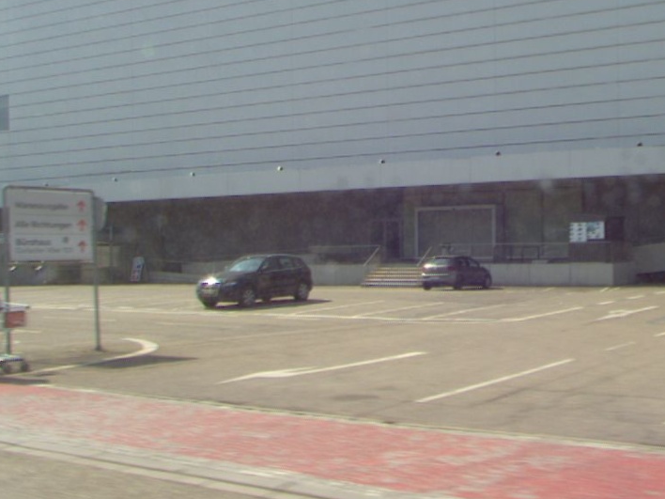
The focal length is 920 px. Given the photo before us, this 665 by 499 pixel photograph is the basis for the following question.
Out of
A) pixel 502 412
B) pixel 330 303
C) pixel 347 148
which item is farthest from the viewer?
pixel 347 148

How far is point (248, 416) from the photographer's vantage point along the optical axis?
9.15 meters

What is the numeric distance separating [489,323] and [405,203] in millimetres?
30161

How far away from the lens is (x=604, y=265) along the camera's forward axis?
3893 cm

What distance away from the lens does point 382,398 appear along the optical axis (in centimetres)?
1026

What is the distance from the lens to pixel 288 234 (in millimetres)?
56437

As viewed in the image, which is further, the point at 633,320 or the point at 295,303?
the point at 295,303

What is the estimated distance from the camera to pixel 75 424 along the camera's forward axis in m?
8.85

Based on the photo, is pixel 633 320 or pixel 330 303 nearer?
pixel 633 320

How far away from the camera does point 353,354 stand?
49.4 ft

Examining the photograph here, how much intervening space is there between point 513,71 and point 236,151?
19.1 metres

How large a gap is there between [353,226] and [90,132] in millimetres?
22249

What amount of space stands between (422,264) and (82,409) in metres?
34.0

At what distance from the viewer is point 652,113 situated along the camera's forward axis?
138ft

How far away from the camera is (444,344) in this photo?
16461mm

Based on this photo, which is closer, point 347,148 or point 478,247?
point 478,247

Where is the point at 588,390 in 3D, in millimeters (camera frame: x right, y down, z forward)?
(3045, 1613, 10654)

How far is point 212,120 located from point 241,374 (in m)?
47.9

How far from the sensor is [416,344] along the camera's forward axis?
16.7m

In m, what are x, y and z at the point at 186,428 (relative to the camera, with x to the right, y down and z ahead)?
(-1.27, 1.54, 8.48)

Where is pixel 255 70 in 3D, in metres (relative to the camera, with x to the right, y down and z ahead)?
(-4.51, -10.35, 57.09)

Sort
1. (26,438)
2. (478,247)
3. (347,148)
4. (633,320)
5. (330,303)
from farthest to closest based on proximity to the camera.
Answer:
(347,148) > (478,247) > (330,303) > (633,320) > (26,438)

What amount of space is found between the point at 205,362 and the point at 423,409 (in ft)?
17.6
